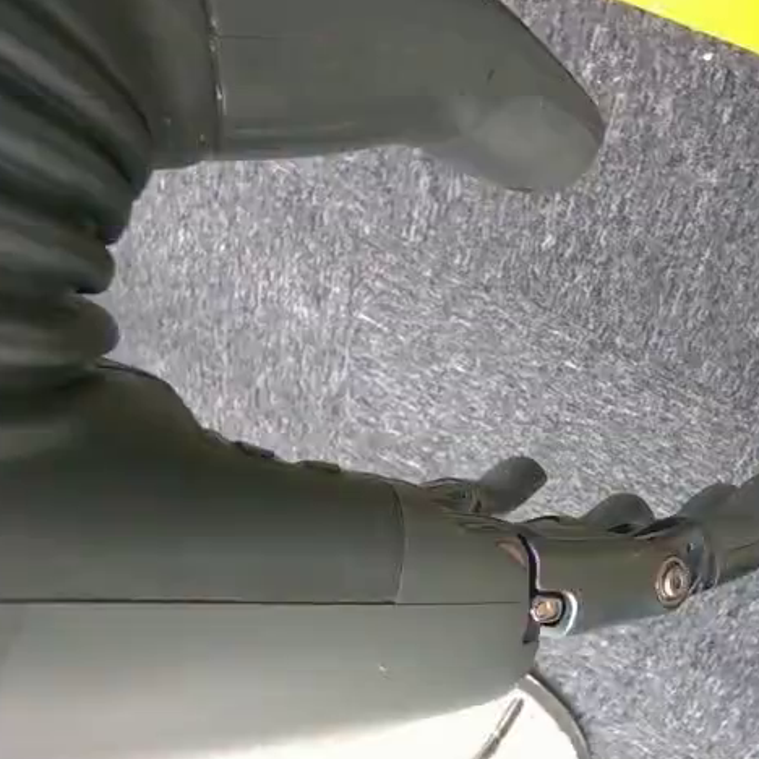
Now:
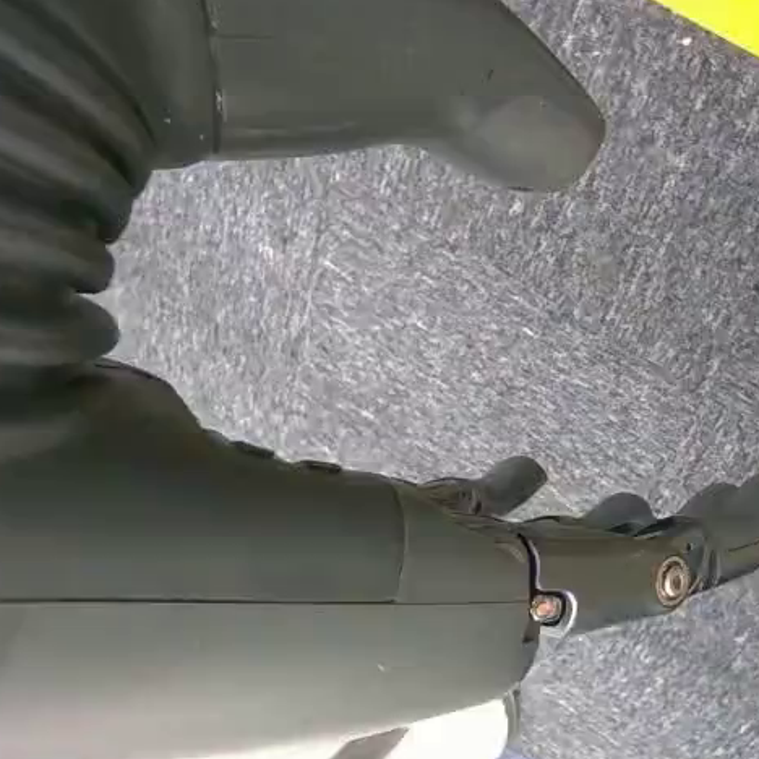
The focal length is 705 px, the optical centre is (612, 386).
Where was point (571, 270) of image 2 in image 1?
[609, 297]
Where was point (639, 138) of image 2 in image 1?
[668, 158]
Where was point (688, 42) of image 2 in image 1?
[710, 57]
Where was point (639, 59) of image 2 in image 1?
[661, 79]
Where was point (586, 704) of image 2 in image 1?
[660, 743]
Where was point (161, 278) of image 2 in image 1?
[200, 348]
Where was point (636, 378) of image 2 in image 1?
[685, 401]
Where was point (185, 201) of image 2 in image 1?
[219, 271]
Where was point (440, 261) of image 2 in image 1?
[475, 303]
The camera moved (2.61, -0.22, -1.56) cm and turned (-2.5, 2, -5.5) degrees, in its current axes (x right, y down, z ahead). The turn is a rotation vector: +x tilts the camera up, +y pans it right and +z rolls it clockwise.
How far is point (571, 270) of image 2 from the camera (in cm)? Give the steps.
In image 1: (609, 297)
Lens distortion: small
With the camera's turn undone = (609, 297) rotated by (2.5, -2, 5.5) degrees = (594, 264)
Disparity in x = 594 - 571 = 23 px
Pixels from centre = 594 - 612 = -18 px
Depth = (focal length * move right - pixels from centre * move ahead) / disparity = (705 * 2.61 - (-18) * (-1.56)) / 23 = (1840.05 - 28.08) / 23 = 1811.97 / 23 = 78.8 cm
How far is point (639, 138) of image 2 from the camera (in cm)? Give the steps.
In image 1: (668, 158)
Lens distortion: small
With the camera's turn undone = (668, 158) rotated by (2.5, -2, 5.5) degrees = (667, 130)
Disparity in x = 667 - 639 = 28 px
Pixels from centre = 667 - 612 = 55 px
Depth = (focal length * move right - pixels from centre * move ahead) / disparity = (705 * 2.61 - 55 * (-1.56)) / 28 = (1840.05 - (-85.8)) / 28 = 1925.85 / 28 = 68.8 cm
